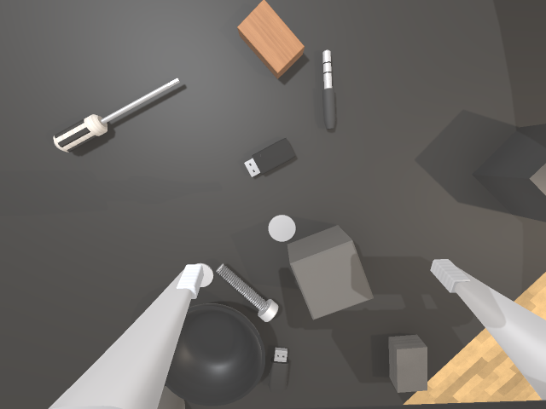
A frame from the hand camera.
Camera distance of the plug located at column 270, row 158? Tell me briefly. The plug located at column 270, row 158 sits about 228 millimetres away.
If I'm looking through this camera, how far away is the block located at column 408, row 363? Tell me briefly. 247 millimetres or so.
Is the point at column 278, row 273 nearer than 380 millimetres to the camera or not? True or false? true
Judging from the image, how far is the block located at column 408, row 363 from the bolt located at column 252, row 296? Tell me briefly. That's roughly 157 millimetres.
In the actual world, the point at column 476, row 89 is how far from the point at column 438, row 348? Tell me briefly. They're about 244 millimetres apart.
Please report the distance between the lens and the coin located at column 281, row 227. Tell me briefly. About 244 millimetres.
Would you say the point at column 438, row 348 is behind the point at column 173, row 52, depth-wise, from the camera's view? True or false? true
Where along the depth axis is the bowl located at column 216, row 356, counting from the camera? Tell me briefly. Somewhere near 264 millimetres.
